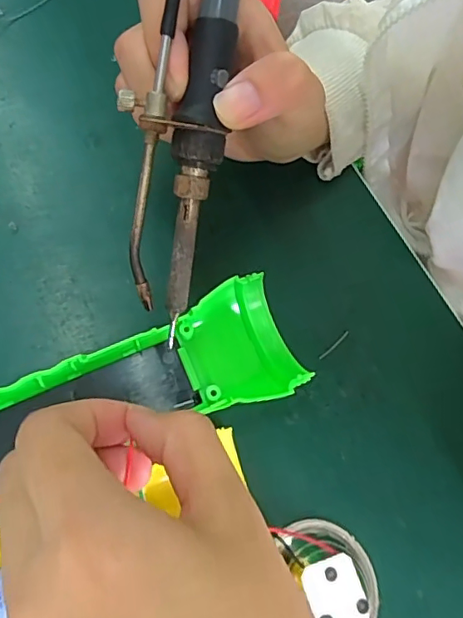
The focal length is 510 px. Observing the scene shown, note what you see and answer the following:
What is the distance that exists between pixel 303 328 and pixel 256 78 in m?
0.13

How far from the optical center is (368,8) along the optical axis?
0.813 ft

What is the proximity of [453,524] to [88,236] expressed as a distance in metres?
0.20

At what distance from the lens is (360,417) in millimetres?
252

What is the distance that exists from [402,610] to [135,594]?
0.14m

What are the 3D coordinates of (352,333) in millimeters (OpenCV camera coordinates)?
(56, 9, 260)

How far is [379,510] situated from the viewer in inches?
9.44

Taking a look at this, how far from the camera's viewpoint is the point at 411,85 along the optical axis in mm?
256

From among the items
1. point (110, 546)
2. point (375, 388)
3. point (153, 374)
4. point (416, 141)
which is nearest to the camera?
point (110, 546)

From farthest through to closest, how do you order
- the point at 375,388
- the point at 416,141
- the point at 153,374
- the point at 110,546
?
the point at 416,141, the point at 375,388, the point at 153,374, the point at 110,546

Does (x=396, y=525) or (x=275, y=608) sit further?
(x=396, y=525)

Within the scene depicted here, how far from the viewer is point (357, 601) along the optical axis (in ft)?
0.68

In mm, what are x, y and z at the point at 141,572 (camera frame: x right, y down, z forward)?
(-21, 56, 125)

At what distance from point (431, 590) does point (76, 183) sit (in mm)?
236

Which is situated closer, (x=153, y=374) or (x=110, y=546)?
(x=110, y=546)

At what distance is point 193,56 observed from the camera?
6.70 inches

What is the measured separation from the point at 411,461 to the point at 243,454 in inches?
2.91

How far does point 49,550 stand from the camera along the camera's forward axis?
12.9cm

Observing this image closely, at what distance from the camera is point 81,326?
241mm

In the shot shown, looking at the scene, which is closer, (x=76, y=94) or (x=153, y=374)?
(x=153, y=374)

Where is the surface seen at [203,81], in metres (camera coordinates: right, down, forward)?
(-0.010, -0.081, 0.169)

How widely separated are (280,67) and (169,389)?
139mm

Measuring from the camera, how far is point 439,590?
0.764ft
